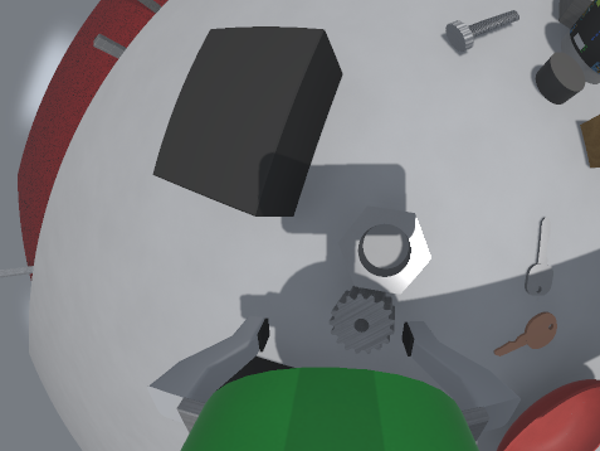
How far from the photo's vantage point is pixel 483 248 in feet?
0.385

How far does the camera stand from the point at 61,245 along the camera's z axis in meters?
0.283

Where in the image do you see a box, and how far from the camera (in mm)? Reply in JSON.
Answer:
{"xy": [250, 117], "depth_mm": 110}

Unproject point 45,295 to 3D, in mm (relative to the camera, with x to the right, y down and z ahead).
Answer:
(-493, 132, 336)

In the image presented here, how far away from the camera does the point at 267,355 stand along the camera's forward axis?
164 mm

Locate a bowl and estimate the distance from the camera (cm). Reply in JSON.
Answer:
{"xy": [549, 428], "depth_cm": 8.9}

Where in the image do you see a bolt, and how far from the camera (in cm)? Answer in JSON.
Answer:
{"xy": [463, 35], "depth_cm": 10.0}

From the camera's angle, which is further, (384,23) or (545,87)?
(384,23)

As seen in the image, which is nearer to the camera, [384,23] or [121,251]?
[384,23]

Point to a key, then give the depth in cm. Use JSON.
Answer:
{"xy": [532, 334], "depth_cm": 10.3}

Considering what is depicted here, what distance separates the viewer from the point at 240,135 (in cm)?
11.2

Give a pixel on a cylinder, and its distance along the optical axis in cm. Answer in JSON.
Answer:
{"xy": [560, 78], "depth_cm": 7.7}

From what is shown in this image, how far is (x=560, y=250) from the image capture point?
3.90 inches

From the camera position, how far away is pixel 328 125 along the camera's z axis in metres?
0.145

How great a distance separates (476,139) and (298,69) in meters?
0.100

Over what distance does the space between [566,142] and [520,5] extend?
0.110 meters

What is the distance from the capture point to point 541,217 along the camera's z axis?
0.104 metres

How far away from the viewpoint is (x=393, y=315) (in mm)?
121

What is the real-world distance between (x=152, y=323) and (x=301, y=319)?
5.72 inches

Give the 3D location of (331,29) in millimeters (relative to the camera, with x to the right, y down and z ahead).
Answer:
(16, -129, 143)

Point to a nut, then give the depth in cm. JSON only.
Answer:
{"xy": [384, 279], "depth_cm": 11.7}

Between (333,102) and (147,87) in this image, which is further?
(147,87)

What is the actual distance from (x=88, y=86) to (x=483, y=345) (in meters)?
3.006
